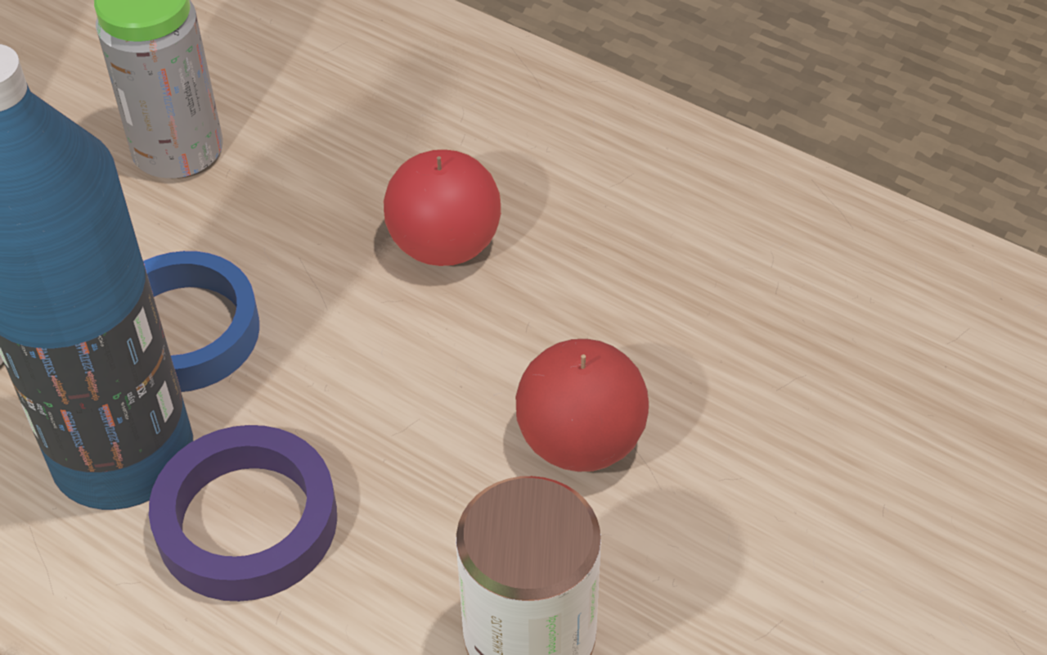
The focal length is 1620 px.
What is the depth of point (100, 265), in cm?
82.1
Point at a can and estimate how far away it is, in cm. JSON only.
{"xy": [528, 569], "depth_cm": 81.2}
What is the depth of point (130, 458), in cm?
93.4
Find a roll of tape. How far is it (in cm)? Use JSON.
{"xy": [262, 565], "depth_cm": 91.4}
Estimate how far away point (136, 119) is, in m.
1.094
